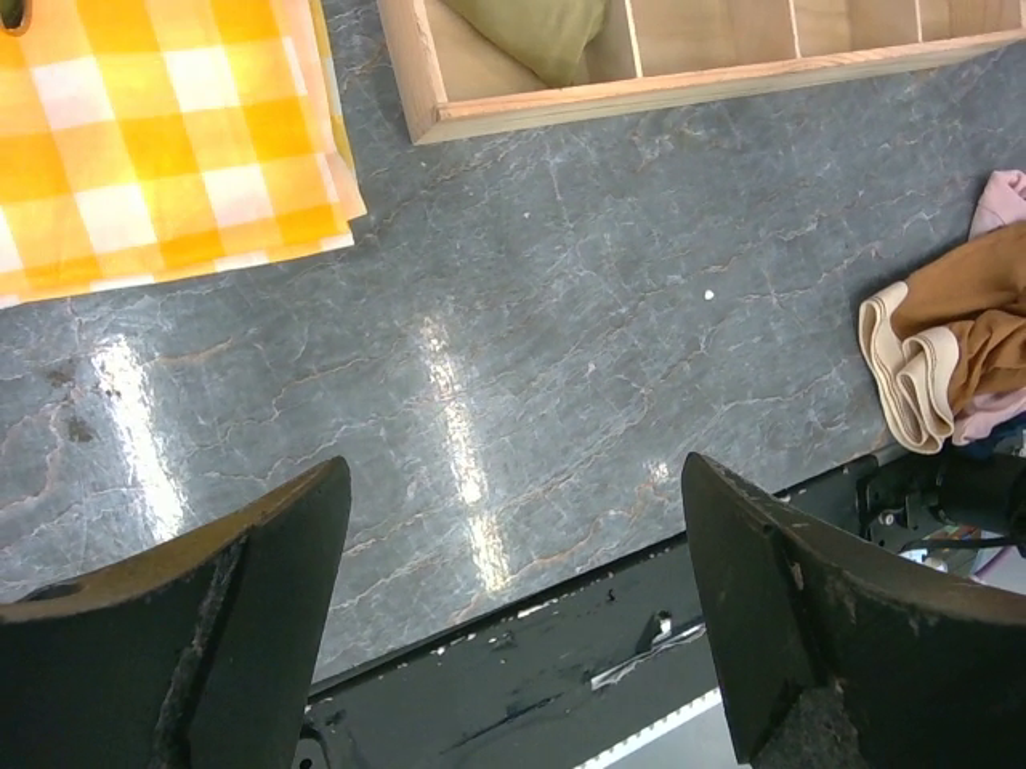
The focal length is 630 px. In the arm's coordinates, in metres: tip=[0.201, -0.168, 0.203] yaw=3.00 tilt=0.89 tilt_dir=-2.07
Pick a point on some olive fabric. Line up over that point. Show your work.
Olive fabric: pixel (547, 32)
Where the gripper would land: (369, 400)
Offset right in the picture ≈ 0.081 m
Offset up in the picture ≈ 0.181 m
Picture right, in the arm's axes = (cos(yaw), sin(yaw)) = (cos(3.00), sin(3.00)) = (-0.990, 0.141)
Picture up, in the arm's axes = (-sin(yaw), cos(yaw)) = (-0.141, -0.990)
Move = offset right × picture right + offset up × picture up = 0.081 × (-0.990, 0.141) + 0.181 × (-0.141, -0.990) = (-0.106, -0.168) m
New position = tip + move = (0.201, -0.168) + (-0.106, -0.168) = (0.095, -0.336) m
Length of the move = √((-0.106)² + (-0.168)²) = 0.199 m
Already lined up (within 0.02 m)? 0.199 ≥ 0.02, so no
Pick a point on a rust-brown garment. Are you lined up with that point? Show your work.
Rust-brown garment: pixel (941, 335)
Where the gripper would land: (369, 400)
Offset right in the picture ≈ 0.413 m
Offset up in the picture ≈ 0.035 m
Picture right, in the arm's axes = (cos(yaw), sin(yaw)) = (cos(3.00), sin(3.00)) = (-0.990, 0.141)
Picture up, in the arm's axes = (-sin(yaw), cos(yaw)) = (-0.141, -0.990)
Move = offset right × picture right + offset up × picture up = 0.413 × (-0.990, 0.141) + 0.035 × (-0.141, -0.990) = (-0.414, 0.024) m
New position = tip + move = (0.201, -0.168) + (-0.414, 0.024) = (-0.213, -0.144) m
Length of the move = √((-0.414)² + 0.024²) = 0.415 m
Lined up (within 0.02 m)? 0.415 ≥ 0.02, so no
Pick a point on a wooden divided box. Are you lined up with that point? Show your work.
Wooden divided box: pixel (661, 52)
Where the gripper would land: (369, 400)
Offset right in the picture ≈ 0.174 m
Offset up in the picture ≈ 0.204 m
Picture right, in the arm's axes = (cos(yaw), sin(yaw)) = (cos(3.00), sin(3.00)) = (-0.990, 0.141)
Picture up, in the arm's axes = (-sin(yaw), cos(yaw)) = (-0.141, -0.990)
Move = offset right × picture right + offset up × picture up = 0.174 × (-0.990, 0.141) + 0.204 × (-0.141, -0.990) = (-0.201, -0.177) m
New position = tip + move = (0.201, -0.168) + (-0.201, -0.177) = (0.000, -0.345) m
Length of the move = √((-0.201)² + (-0.177)²) = 0.268 m
Lined up (within 0.02 m)? 0.268 ≥ 0.02, so no
